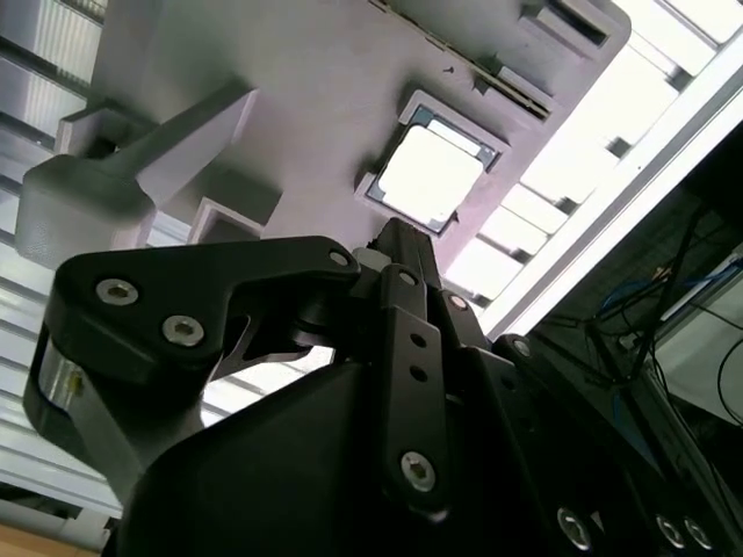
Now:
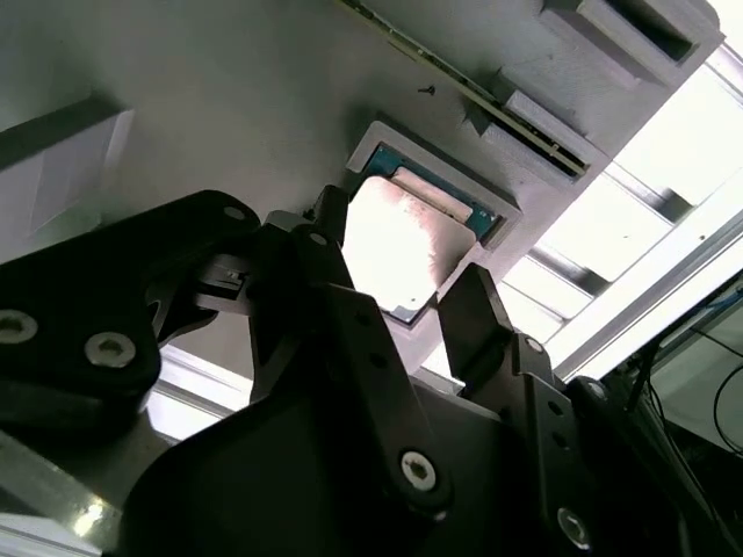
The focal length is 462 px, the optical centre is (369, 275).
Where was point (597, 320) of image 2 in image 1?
[571, 236]
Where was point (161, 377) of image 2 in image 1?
hidden
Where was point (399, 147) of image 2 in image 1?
[432, 107]
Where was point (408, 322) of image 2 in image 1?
[437, 232]
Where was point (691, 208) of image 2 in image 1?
[630, 147]
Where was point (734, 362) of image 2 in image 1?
[735, 336]
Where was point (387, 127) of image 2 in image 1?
[424, 94]
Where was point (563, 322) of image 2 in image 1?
[548, 237]
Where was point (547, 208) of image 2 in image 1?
[530, 148]
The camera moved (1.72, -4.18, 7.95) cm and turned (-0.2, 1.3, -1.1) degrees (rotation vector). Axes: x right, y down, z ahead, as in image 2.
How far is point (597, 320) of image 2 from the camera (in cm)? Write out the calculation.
Match in image 1: (571, 236)
Lens distortion: small
With the camera's turn undone = (571, 236) rotated by (0.2, -1.3, 1.1) degrees = (559, 239)
Shift in y = 239 - 320 = -81 px
Pixels from centre = 239 - 275 = -36 px
Depth = (focal length · move down - pixels from centre · move ahead) / shift = (462 · (-4.18) - (-36) · 7.95) / (-81) = (-1931.16 - (-286.2)) / (-81) = -1644.96 / (-81) = 20.3 cm
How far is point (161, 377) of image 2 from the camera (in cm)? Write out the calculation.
Match in image 1: hidden, so can't triangulate
Depth by eye ≈ 22.3 cm
